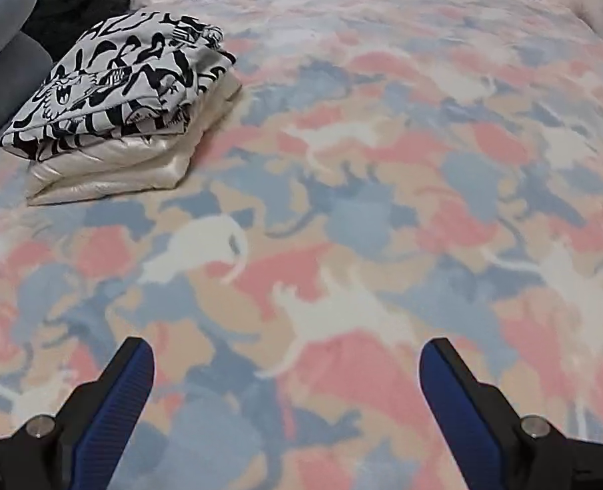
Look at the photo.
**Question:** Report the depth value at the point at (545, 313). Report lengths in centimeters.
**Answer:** Roughly 35.1 cm.

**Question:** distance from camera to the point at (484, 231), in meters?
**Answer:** Roughly 0.430 m.

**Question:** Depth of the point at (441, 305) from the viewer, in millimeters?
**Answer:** Roughly 378 mm.

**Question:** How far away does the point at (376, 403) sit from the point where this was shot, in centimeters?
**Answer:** Roughly 31.9 cm.

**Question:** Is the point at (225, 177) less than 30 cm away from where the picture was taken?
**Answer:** No.

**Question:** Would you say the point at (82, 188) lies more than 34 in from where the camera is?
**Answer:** No.

